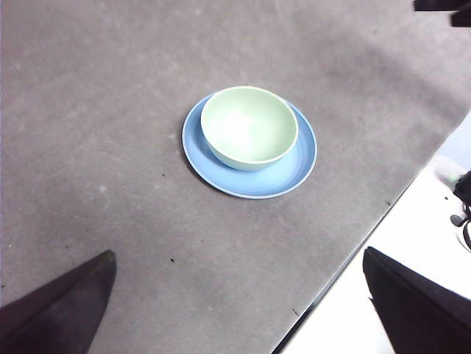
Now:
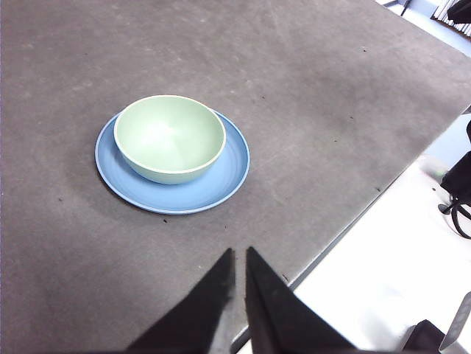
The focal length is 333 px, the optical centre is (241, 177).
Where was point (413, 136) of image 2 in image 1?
[425, 135]
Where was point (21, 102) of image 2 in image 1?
[16, 137]
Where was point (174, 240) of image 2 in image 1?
[182, 281]
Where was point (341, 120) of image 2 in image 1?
[350, 123]
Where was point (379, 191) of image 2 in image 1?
[389, 205]
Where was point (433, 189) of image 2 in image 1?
[446, 198]
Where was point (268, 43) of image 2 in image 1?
[269, 34]
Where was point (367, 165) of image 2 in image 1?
[377, 175]
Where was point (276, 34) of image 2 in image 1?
[277, 21]
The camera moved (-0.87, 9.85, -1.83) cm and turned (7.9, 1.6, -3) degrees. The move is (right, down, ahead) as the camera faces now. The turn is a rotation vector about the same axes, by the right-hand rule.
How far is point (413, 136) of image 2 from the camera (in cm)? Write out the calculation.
Match in image 1: (425, 135)
Lens distortion: small
Without the rotation = (425, 135) rotated by (-7.9, -1.6, 3) degrees = (413, 191)
Shift in y = 191 − 136 = 55 px
Pixels from centre = 191 − 177 = 14 px
Depth = (focal length × move down − pixels from centre × move ahead) / shift = (333 × 9.85 − 14 × (-1.83)) / 55 = (3280.05 − (-25.62)) / 55 = 3305.67 / 55 = 60.1 cm
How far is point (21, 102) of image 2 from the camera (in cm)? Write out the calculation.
Match in image 1: (16, 137)
Lens distortion: small
Without the rotation = (16, 137) rotated by (-7.9, -1.6, 3) degrees = (6, 171)
Shift in y = 171 − 102 = 69 px
Pixels from centre = 171 − 177 = -6 px
Depth = (focal length × move down − pixels from centre × move ahead) / shift = (333 × 9.85 − (-6) × (-1.83)) / 69 = (3280.05 − 10.98) / 69 = 3269.07 / 69 = 47.4 cm
